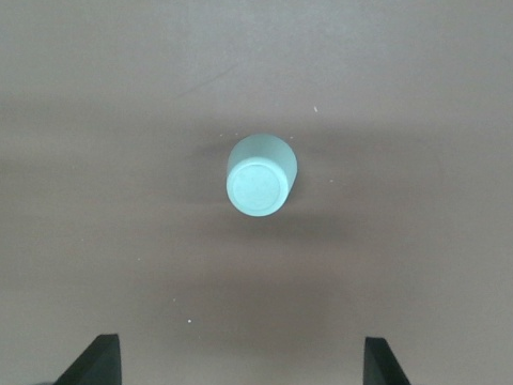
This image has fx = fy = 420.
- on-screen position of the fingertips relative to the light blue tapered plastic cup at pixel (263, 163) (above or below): below
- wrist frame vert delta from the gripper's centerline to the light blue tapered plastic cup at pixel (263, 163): 2.6 in up
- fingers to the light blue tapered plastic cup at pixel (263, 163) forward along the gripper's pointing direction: 8.3 in
